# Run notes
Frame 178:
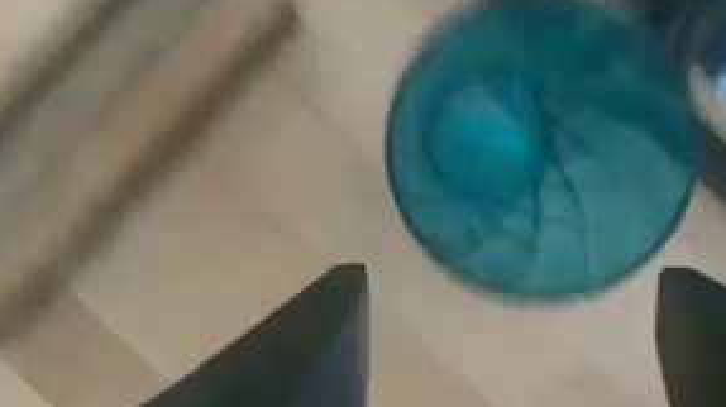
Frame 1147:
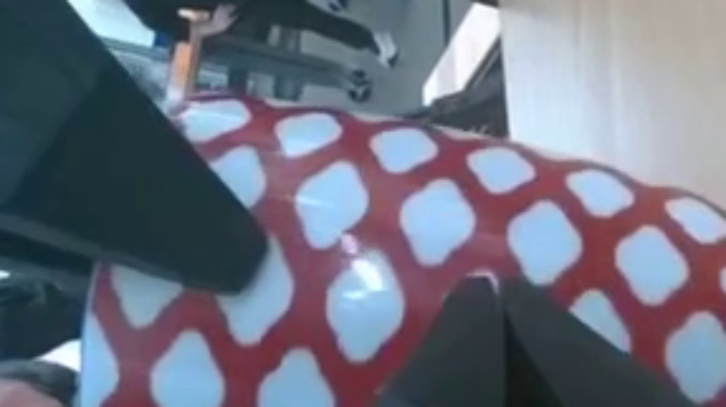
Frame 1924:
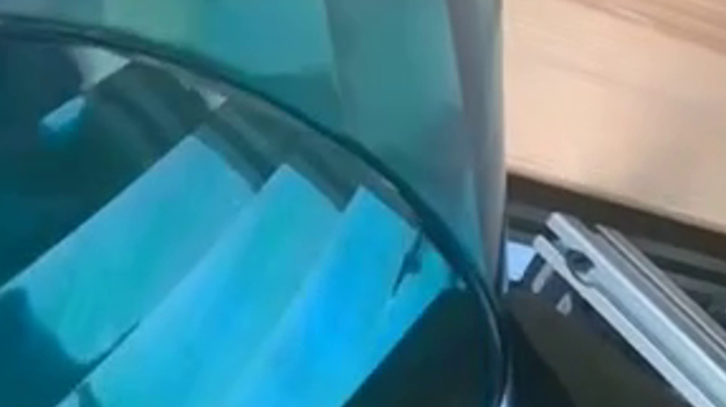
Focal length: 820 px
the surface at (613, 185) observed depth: 0.299m
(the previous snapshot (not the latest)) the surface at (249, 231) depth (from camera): 0.131m
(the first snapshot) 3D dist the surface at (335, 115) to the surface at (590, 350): 0.170m
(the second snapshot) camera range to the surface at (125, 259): 0.130m
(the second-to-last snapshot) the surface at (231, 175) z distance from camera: 0.138m
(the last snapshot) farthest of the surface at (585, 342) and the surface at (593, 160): The surface at (593, 160)
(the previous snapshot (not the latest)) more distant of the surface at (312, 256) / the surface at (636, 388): The surface at (312, 256)
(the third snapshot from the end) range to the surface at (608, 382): 0.405m
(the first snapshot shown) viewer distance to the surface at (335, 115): 0.396m
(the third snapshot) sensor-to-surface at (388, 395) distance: 0.072m
